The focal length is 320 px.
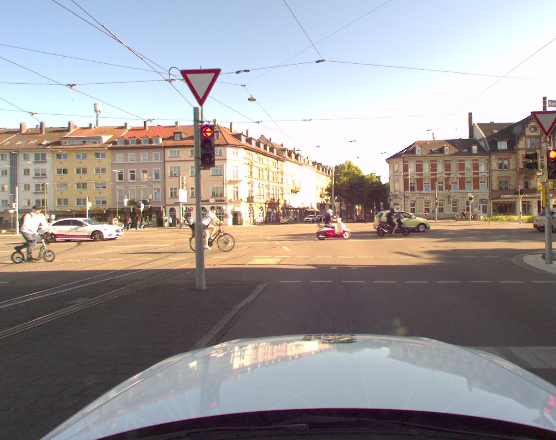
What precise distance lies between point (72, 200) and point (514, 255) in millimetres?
70461

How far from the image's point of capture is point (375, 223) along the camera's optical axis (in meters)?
18.6

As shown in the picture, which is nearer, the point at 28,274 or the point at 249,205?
the point at 28,274

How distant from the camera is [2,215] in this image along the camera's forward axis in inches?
2624

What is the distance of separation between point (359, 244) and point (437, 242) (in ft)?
12.1

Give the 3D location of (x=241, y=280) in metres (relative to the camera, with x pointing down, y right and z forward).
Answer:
(1.29, -0.74, 7.22)

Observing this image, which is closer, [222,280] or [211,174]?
[222,280]

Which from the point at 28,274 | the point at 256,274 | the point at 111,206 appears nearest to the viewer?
the point at 256,274

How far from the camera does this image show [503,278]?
6632 millimetres

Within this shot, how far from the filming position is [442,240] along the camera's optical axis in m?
14.8

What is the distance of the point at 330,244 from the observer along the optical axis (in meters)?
14.5

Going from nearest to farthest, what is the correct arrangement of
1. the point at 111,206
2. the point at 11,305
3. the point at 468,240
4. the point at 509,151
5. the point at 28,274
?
1. the point at 11,305
2. the point at 28,274
3. the point at 468,240
4. the point at 509,151
5. the point at 111,206

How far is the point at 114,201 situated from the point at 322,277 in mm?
63537

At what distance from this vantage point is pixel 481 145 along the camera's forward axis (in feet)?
177

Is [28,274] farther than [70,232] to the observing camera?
No

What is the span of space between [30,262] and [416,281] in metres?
12.3

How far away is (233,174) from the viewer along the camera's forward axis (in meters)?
60.1

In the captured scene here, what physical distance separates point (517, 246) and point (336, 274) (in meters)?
9.41

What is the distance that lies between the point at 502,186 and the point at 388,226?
47848mm

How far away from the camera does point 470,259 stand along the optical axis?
9.32 m

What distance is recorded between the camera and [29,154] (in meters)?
65.7

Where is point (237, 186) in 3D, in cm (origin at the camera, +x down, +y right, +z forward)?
(-614, -683, 6048)

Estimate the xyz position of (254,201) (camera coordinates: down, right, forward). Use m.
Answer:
(-3.51, -4.04, 64.15)
